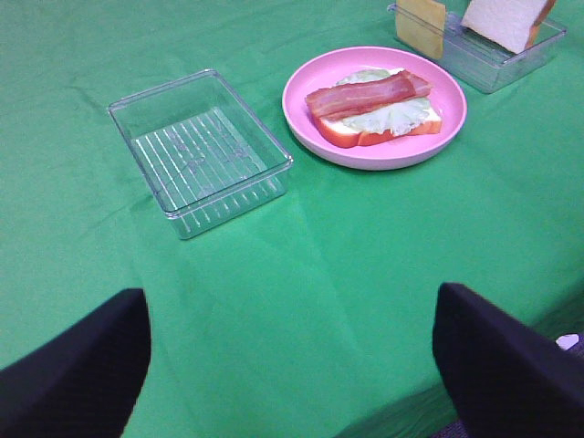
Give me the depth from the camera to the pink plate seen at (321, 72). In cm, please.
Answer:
58.4 cm.
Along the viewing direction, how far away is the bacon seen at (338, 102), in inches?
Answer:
20.4 in.
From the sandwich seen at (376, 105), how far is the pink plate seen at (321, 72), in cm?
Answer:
10.5 cm.
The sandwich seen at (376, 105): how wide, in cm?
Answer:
13.8 cm.
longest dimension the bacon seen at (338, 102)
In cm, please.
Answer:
15.0 cm.
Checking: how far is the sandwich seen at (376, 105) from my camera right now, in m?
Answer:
0.517 m.
